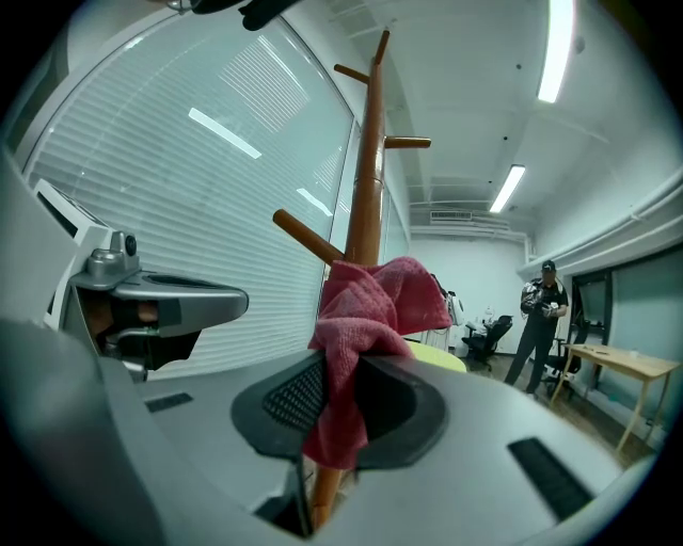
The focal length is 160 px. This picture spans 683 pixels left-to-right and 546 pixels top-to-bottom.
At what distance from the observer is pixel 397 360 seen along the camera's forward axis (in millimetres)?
83

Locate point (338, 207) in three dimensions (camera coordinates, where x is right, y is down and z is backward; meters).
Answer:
(-0.014, -0.373, -0.866)

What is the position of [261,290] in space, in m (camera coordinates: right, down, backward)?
(-0.273, 0.058, -0.521)

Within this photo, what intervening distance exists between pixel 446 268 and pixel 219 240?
385.8cm

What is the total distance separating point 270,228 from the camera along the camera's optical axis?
53.3 centimetres

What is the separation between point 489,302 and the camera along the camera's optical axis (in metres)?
2.64

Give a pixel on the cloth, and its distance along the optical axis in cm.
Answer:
(363, 316), 9.9 cm

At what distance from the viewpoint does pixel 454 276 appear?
10.099 feet

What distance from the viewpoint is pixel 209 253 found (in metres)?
0.37

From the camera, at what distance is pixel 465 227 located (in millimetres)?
2797

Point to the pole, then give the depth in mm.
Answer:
(367, 181), 154 mm

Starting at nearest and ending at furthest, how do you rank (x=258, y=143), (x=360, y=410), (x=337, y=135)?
(x=360, y=410)
(x=258, y=143)
(x=337, y=135)

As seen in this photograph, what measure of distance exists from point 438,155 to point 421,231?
175.1 centimetres

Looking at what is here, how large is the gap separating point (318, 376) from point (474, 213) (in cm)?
398.6

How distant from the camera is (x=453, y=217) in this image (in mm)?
2834

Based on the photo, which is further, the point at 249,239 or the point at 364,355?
the point at 249,239

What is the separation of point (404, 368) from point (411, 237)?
404.7 centimetres

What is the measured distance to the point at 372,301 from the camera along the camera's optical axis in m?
0.10

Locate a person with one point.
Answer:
(539,320)

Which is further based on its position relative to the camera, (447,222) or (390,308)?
(447,222)
